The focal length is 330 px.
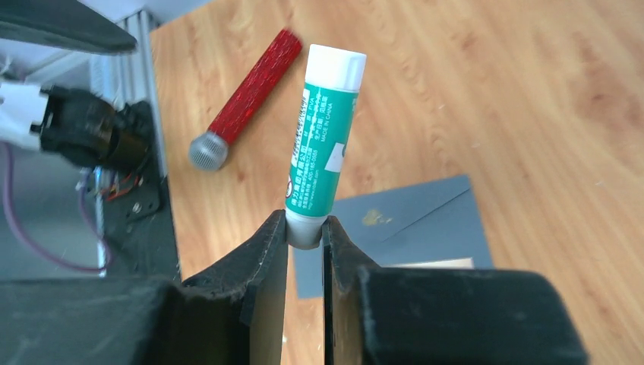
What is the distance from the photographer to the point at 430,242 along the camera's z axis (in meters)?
0.366

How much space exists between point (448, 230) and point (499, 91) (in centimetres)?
18.3

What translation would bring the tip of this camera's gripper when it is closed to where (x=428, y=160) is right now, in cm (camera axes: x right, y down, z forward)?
(13.9, -4.2, 24.4)

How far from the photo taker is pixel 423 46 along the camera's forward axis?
0.440 meters

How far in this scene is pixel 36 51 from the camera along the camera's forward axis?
2.066 feet

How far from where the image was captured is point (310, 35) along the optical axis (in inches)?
19.52

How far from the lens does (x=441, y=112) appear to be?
406 mm

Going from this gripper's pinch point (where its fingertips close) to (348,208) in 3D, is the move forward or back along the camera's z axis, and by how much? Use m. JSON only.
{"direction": "forward", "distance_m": 0.252}

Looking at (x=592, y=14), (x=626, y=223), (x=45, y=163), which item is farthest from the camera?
(x=45, y=163)

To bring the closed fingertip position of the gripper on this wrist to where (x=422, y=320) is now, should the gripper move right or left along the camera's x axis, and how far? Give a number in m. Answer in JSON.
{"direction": "right", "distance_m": 0.016}

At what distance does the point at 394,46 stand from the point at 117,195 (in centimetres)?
46.4

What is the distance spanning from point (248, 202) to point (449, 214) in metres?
0.254

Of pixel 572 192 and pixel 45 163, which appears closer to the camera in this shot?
pixel 572 192

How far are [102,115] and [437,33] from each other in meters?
0.448

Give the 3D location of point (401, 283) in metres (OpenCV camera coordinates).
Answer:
(0.008, 0.010, 0.033)

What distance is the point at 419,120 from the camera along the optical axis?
411 millimetres

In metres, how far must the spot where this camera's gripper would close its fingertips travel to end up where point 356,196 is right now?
0.259

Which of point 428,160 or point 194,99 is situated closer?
point 428,160

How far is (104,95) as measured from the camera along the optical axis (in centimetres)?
57.7

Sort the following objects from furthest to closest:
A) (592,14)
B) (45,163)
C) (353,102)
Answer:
1. (45,163)
2. (592,14)
3. (353,102)

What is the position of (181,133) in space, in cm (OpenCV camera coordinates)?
(-21.4, -7.4, 50.8)

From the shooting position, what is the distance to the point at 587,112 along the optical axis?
0.361 meters

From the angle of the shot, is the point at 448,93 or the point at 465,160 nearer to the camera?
the point at 465,160

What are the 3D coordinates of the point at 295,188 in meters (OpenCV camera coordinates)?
(-0.008, 0.003, 0.119)

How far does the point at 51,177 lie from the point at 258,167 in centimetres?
38.7

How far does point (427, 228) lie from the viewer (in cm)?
37.1

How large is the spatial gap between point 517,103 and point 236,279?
416mm
